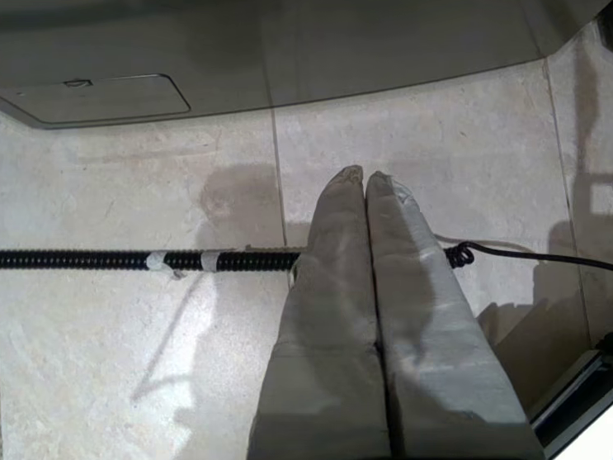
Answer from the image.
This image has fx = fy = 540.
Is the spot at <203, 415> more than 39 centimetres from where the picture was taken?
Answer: Yes.
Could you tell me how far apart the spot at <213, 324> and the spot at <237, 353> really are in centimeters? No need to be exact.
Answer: 4
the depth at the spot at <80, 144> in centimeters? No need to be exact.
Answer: 62
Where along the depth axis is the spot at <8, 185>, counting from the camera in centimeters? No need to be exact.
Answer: 62
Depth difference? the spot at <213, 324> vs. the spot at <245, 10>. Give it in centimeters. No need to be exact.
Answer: 22
